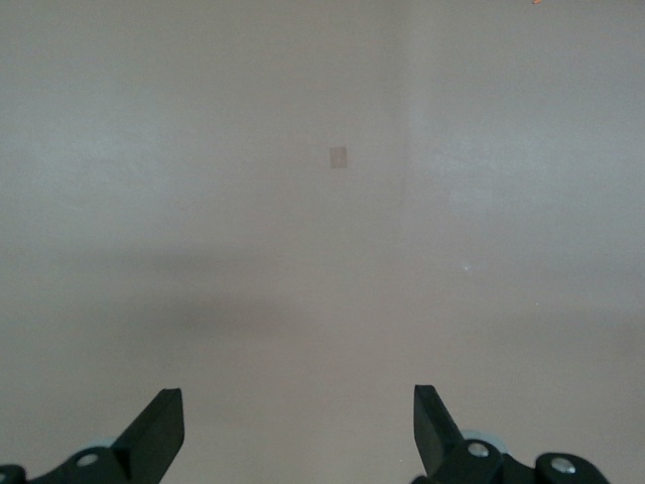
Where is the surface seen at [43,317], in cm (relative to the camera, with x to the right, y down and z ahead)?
(-42.8, 10.7, 58.8)

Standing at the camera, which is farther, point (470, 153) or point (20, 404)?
point (20, 404)

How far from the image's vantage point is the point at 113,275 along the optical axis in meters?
0.58

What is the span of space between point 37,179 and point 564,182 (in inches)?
29.80

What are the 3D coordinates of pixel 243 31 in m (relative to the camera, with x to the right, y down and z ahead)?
(-0.113, -0.294, 0.532)

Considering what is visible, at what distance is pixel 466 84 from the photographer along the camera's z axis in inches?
21.06

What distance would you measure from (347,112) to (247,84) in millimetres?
144

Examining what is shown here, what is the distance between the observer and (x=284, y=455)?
0.61m

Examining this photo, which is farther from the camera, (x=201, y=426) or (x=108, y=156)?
(x=201, y=426)

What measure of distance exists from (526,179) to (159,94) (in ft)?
1.74

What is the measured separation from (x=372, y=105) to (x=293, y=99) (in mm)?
110

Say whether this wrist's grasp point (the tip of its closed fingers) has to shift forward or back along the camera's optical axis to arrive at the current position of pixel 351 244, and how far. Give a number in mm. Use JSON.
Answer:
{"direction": "forward", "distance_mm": 403}

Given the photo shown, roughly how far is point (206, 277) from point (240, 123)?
228mm

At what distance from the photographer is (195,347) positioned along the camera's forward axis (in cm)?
59.1

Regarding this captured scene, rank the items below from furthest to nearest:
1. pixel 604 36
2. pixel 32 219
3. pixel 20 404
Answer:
pixel 20 404, pixel 32 219, pixel 604 36

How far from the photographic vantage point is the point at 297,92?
54.1cm

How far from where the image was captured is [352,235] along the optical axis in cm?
56.6

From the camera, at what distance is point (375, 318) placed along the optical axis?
1.904 ft

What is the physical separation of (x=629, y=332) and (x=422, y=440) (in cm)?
61.1

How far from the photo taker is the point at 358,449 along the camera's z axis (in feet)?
1.99

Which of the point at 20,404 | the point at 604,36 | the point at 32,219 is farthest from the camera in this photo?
the point at 20,404

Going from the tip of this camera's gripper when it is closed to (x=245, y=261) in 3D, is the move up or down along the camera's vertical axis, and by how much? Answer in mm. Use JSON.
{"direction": "up", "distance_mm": 40}

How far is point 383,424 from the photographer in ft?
1.97

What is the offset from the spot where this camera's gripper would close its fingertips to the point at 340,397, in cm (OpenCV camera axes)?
(3.3, 17.0, 43.3)

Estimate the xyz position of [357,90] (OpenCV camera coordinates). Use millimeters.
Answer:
(44, -216, 539)

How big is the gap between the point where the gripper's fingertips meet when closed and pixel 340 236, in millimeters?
410

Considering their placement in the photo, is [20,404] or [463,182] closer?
[463,182]
